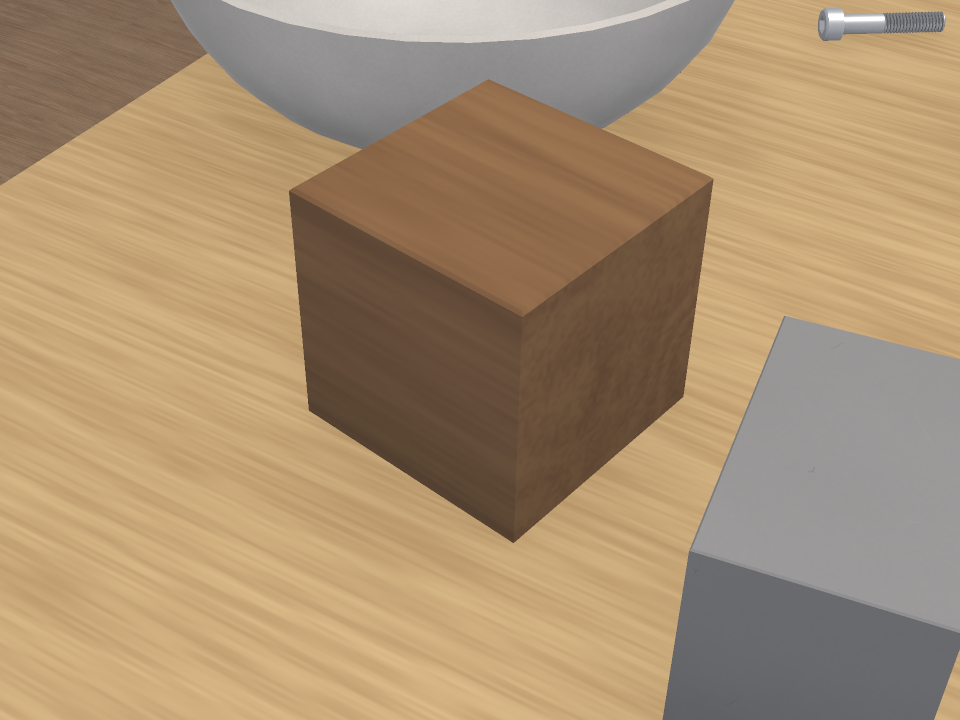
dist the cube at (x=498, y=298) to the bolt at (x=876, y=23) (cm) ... 23.1
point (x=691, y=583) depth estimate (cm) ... 19.5
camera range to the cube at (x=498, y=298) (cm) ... 22.9
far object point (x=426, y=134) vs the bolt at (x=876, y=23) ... bolt at (x=876, y=23)
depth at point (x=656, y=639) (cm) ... 24.5
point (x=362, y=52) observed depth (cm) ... 29.9
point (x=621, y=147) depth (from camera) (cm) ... 26.5
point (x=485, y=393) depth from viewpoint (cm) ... 24.3
